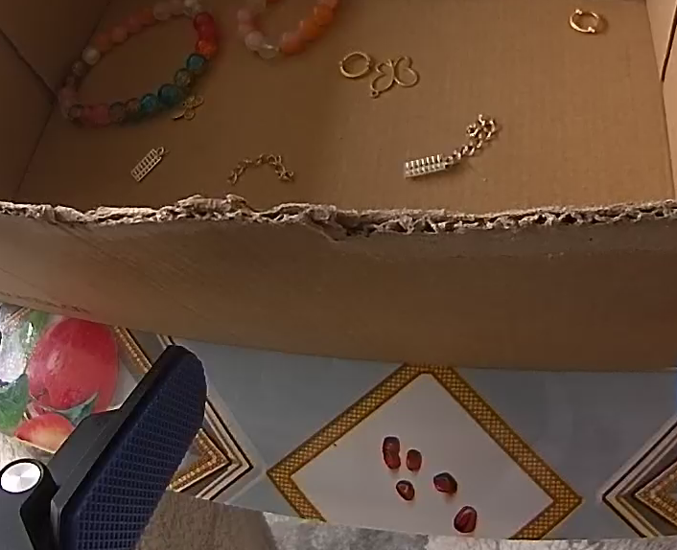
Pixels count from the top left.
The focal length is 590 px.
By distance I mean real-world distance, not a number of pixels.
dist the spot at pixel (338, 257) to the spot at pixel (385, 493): 9.0 cm.
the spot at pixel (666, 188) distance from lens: 16.5 cm.
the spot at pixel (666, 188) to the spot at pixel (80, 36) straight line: 27.9 cm.
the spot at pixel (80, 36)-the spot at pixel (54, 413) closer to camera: The spot at pixel (54, 413).
